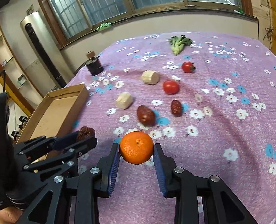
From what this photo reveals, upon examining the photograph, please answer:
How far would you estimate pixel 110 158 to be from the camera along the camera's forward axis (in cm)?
9.2

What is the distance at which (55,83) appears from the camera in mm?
1737

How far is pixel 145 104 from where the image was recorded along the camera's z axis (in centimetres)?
25.8

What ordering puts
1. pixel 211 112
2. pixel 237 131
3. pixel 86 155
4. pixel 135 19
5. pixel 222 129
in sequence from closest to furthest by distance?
pixel 237 131 → pixel 222 129 → pixel 211 112 → pixel 86 155 → pixel 135 19

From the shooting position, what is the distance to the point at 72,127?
279 millimetres

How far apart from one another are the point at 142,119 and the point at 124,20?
138.1cm

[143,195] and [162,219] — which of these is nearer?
[162,219]

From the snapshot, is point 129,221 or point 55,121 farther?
point 55,121

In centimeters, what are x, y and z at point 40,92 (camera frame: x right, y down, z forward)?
(-160.8, -33.6, 157.8)

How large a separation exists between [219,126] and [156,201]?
149 mm

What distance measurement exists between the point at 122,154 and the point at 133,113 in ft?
0.465

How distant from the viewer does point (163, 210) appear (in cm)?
12.0

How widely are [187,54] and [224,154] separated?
33.4cm

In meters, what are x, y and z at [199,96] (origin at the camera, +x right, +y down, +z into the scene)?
(0.113, -0.029, 0.206)

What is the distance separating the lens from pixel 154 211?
0.399 feet

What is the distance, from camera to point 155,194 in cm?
13.8

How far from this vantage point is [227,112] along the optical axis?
0.182 meters
